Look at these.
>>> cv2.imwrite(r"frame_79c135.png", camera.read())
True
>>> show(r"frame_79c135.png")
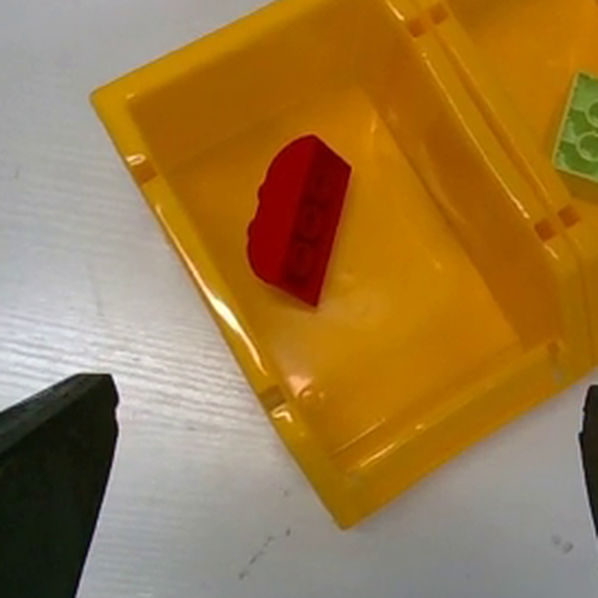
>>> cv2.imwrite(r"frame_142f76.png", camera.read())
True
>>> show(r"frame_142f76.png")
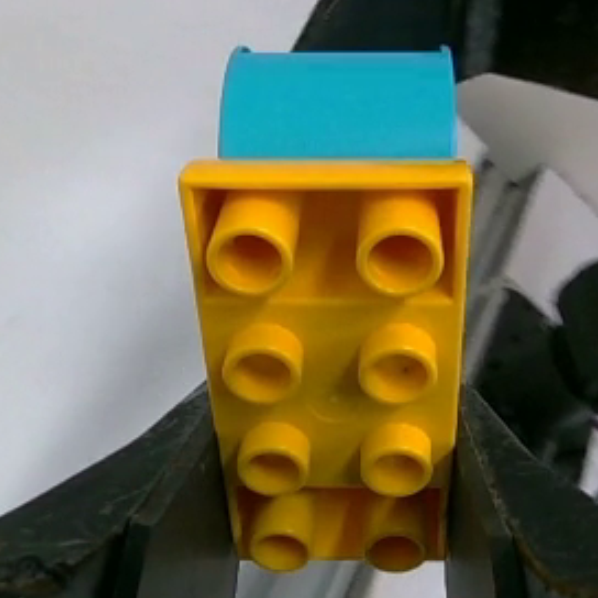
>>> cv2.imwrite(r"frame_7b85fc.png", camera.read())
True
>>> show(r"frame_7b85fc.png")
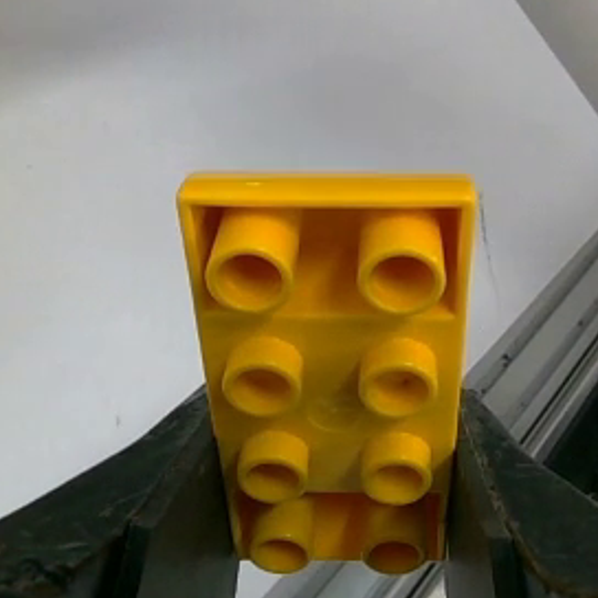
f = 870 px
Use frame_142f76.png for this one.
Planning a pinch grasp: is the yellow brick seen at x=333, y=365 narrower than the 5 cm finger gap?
yes
